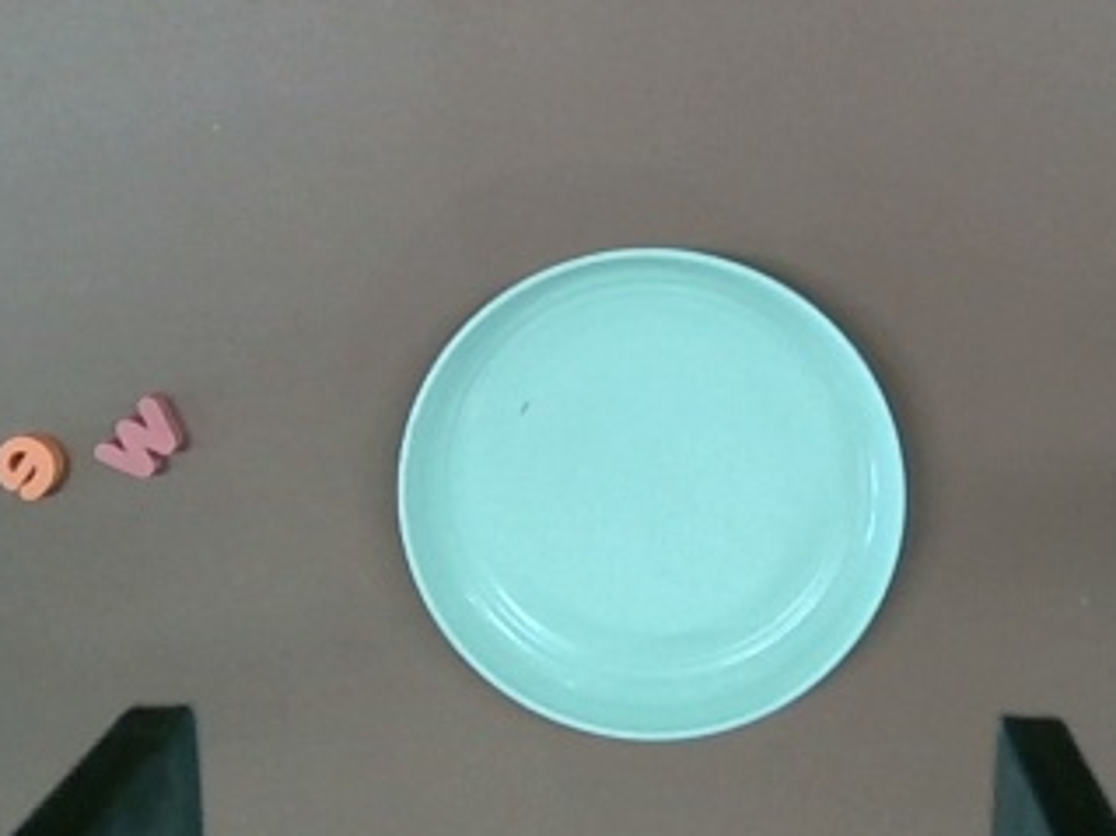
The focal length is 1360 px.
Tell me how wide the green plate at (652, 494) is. Around 20.0 cm
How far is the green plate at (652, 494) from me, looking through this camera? Around 54.9 cm
